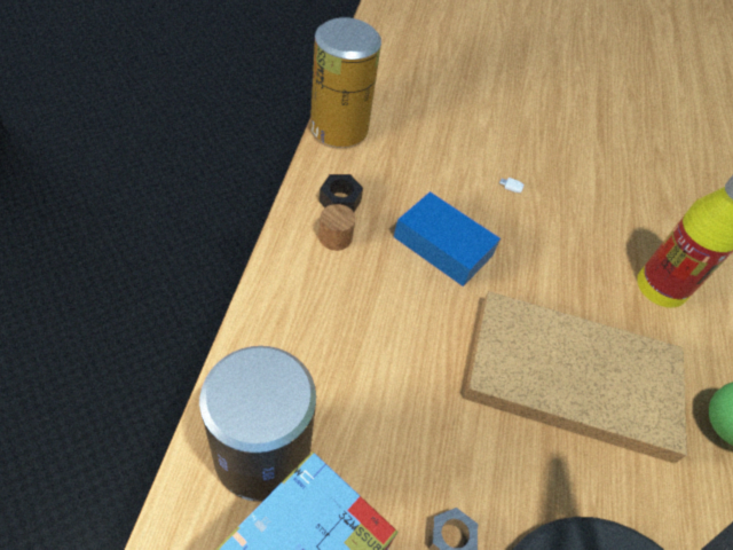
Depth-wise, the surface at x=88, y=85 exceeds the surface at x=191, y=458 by 1596 mm.
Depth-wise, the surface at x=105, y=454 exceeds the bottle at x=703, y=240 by 829 mm.
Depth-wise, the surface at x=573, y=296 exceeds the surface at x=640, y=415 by 91 mm.
